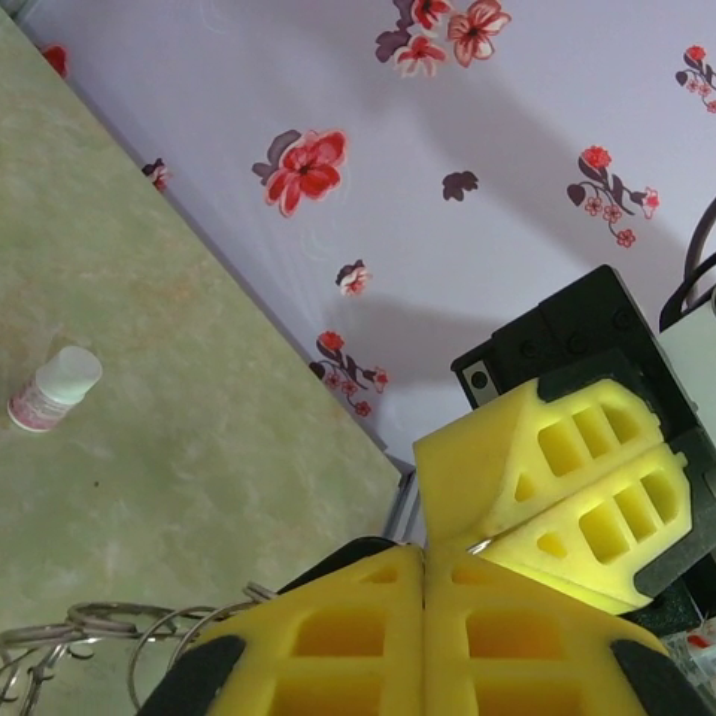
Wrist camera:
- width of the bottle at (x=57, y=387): 2.6 centimetres.
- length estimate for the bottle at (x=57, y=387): 5.8 centimetres.
